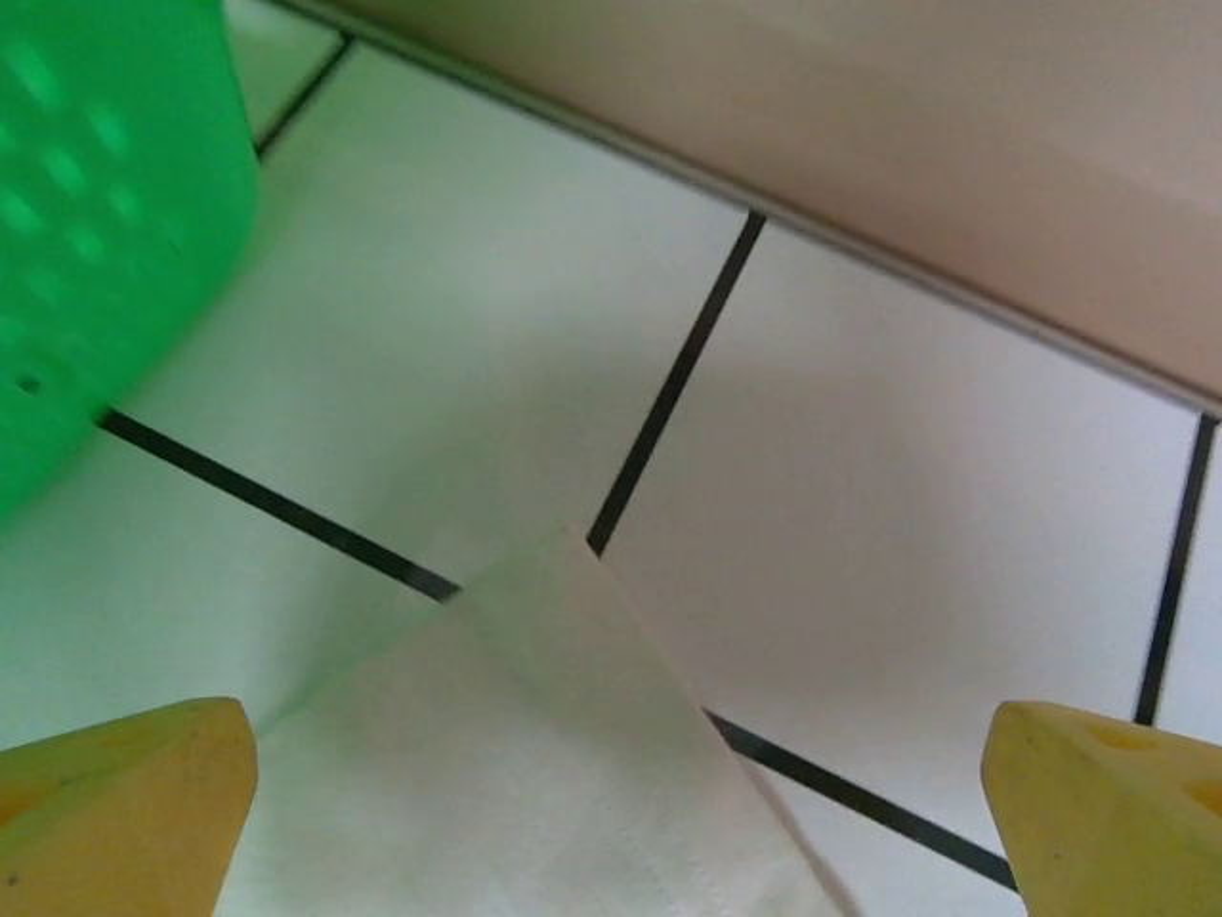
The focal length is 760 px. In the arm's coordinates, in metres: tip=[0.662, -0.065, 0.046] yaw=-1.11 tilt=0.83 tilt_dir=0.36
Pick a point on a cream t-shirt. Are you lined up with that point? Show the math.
Cream t-shirt: pixel (545, 765)
Spot straight below the gripper: (595, 740)
Gap right in the picture ≈ -0.008 m
Gap up in the picture ≈ -0.004 m
Picture right, in the arm's axes = (cos(yaw), sin(yaw)) = (cos(-1.11), sin(-1.11)) = (0.445, -0.896)
Picture up, in the arm's axes = (-sin(yaw), cos(yaw)) = (0.896, 0.445)
Move = gap right * picture right + gap up * picture up = -0.008 * (0.445, -0.896) + (-0.004) * (0.896, 0.445) = (-0.007, 0.005) m
Goal = tip + move = (0.662, -0.065) + (-0.007, 0.005) = (0.655, -0.060) m
Length of the move = sqrt((-0.007)^2 + 0.005^2) = 0.009 m
Lined up (within 0.02 m)? 0.009 < 0.02, so yes
